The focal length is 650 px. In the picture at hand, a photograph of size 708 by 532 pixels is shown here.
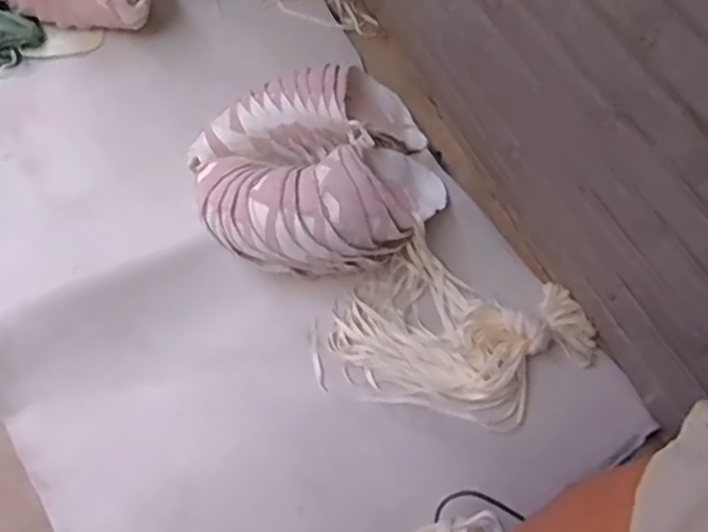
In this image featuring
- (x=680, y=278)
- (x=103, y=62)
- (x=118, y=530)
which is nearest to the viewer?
(x=680, y=278)

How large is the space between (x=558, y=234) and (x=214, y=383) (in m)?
0.551

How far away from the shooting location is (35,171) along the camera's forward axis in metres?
1.169

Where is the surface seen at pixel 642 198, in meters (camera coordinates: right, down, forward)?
(0.321, -0.076, 0.738)

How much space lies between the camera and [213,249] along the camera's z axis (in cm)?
103.0

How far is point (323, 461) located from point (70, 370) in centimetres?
39.4

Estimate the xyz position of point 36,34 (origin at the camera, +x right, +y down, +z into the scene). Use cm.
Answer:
(-64.2, -46.7, 129.8)

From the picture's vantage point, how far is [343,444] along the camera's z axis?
0.915 meters

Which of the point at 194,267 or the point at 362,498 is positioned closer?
the point at 362,498

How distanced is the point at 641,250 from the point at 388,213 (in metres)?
0.328

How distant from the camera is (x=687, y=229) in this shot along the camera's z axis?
0.690m

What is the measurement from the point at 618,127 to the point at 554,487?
0.469 m

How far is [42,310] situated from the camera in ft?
3.142

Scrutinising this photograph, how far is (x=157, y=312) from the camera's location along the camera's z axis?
3.271ft

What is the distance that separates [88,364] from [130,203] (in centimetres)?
31.0

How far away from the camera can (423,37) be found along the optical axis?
3.633 feet

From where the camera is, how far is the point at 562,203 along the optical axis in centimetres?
91.3

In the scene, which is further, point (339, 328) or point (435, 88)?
point (435, 88)

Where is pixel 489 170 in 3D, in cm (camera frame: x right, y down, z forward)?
(22.4, -15.8, 108.6)

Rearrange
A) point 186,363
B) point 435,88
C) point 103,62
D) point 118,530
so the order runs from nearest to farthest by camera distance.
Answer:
point 118,530 < point 186,363 < point 435,88 < point 103,62

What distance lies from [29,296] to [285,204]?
425 millimetres

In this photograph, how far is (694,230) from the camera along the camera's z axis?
2.228 feet
